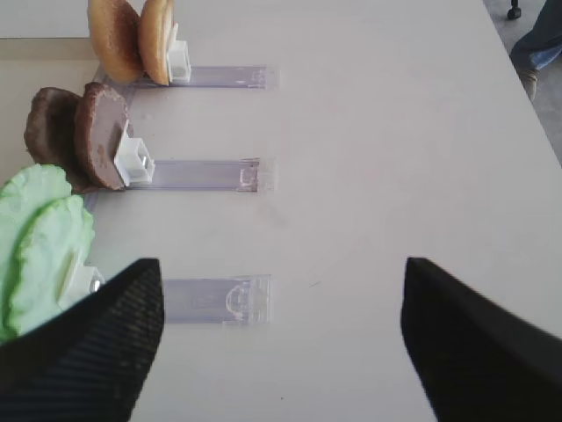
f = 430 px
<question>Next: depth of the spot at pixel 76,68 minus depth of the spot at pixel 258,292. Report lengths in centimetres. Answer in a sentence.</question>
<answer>The spot at pixel 76,68 is more remote from the camera than the spot at pixel 258,292 by 17.4cm.</answer>
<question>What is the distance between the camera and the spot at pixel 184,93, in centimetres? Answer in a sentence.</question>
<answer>The camera is separated from the spot at pixel 184,93 by 48.3cm.</answer>
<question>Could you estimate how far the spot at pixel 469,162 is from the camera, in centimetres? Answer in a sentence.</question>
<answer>The distance between the lens and the spot at pixel 469,162 is 42.0cm.</answer>
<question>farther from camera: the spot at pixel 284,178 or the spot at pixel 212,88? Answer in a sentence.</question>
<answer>Comparing how far the spot at pixel 284,178 and the spot at pixel 212,88 are from the camera, the farther is the spot at pixel 212,88.</answer>
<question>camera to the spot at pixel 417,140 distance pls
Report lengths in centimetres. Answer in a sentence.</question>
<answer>The distance from the camera to the spot at pixel 417,140 is 43.8cm.</answer>
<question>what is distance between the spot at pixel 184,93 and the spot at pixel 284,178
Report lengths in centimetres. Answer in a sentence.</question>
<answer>Between the spot at pixel 184,93 and the spot at pixel 284,178, the distance is 16.6cm.</answer>
